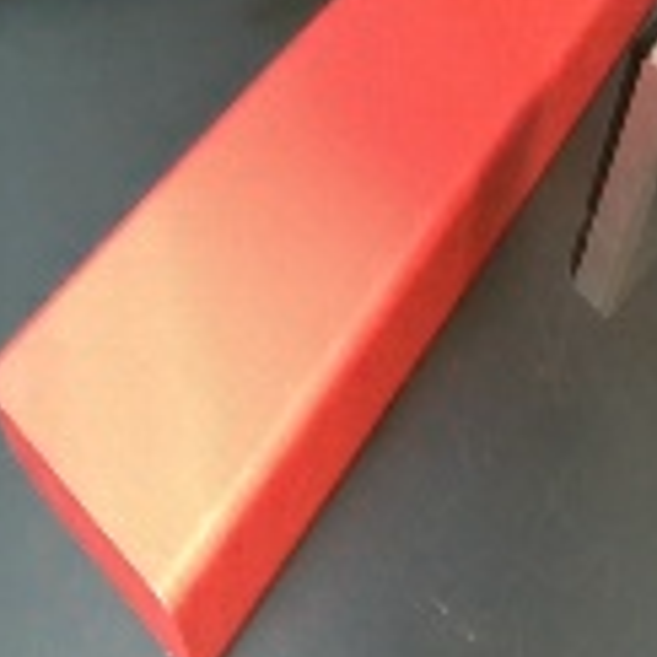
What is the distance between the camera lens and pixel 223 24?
0.613 feet

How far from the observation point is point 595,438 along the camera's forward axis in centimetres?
14.3

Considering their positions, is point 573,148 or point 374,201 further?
point 573,148

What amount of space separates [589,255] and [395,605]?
0.050 m

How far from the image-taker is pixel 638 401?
14.6 centimetres

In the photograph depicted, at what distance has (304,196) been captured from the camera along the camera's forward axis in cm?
13.3

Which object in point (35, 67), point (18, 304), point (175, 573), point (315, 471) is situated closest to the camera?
point (175, 573)

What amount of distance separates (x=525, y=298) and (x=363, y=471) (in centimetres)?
4.0

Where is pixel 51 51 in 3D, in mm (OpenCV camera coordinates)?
(-61, -46, 184)

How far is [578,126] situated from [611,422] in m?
0.052

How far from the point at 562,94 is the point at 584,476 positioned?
52 millimetres

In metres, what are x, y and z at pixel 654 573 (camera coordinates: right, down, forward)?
(0.051, 0.029, 0.133)

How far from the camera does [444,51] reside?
0.146 m

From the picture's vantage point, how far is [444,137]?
0.138 metres

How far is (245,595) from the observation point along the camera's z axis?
0.410 ft

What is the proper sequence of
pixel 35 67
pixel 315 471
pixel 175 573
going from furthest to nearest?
1. pixel 35 67
2. pixel 315 471
3. pixel 175 573

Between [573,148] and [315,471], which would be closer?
[315,471]

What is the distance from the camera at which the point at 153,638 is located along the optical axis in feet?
0.430

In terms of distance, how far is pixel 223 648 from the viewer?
0.415ft

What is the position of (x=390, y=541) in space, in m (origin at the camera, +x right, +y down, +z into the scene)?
(0.010, 0.025, 0.136)

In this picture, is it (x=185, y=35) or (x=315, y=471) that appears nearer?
(x=315, y=471)

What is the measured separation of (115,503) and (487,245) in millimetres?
75
